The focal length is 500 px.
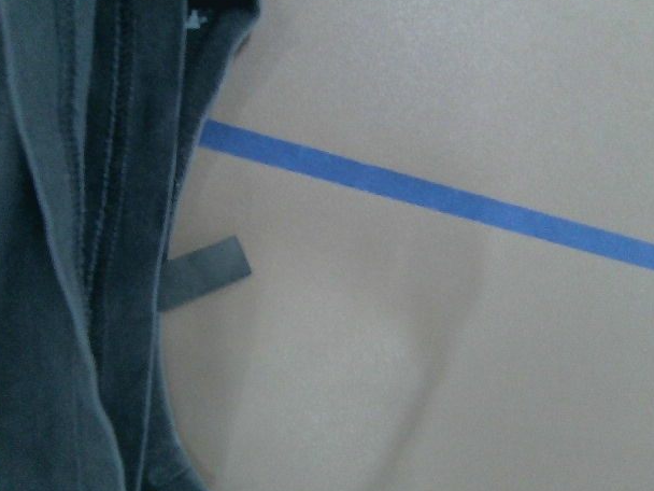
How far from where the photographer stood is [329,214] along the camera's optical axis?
18.0 centimetres

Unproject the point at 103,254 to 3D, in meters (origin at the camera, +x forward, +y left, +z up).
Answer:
(0.164, 0.073, -0.003)

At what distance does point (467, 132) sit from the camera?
0.183 metres

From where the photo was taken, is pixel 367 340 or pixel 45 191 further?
pixel 367 340

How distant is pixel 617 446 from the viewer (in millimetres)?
209

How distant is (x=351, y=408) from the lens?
190mm

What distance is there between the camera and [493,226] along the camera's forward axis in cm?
18.9

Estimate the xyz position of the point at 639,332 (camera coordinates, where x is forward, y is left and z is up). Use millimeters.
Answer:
(205, -129, -36)

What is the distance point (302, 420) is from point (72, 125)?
129mm

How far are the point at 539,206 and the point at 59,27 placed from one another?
0.176m

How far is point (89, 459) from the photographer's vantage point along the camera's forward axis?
0.546 ft

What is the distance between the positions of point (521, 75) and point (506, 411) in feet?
0.428

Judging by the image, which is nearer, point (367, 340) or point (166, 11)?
point (166, 11)

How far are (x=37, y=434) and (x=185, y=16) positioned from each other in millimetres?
146

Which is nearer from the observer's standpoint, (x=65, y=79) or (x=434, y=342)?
(x=65, y=79)

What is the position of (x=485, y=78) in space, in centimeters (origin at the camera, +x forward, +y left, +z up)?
(18.2, -5.8, 6.1)

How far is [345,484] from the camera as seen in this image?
0.194 metres

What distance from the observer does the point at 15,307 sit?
0.161 metres

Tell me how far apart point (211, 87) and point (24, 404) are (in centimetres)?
12.2

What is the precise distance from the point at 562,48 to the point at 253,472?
196mm

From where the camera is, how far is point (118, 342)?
16.7 centimetres
